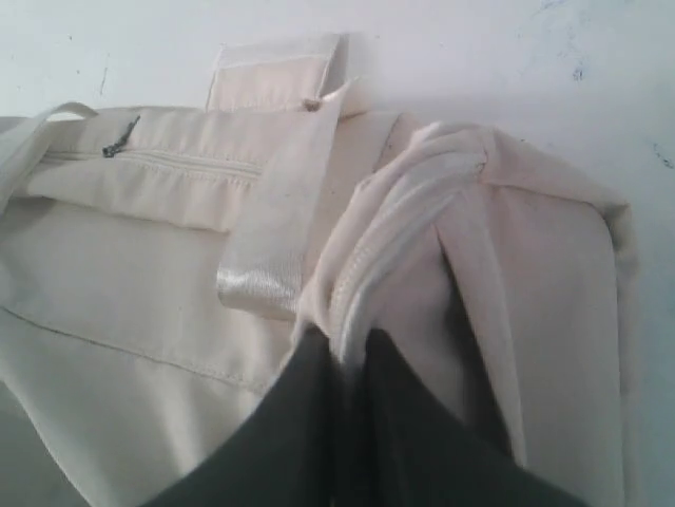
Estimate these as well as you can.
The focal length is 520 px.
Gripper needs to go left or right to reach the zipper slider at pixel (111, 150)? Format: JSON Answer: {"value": "left"}
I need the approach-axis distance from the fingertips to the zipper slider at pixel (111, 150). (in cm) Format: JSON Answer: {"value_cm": 21.2}
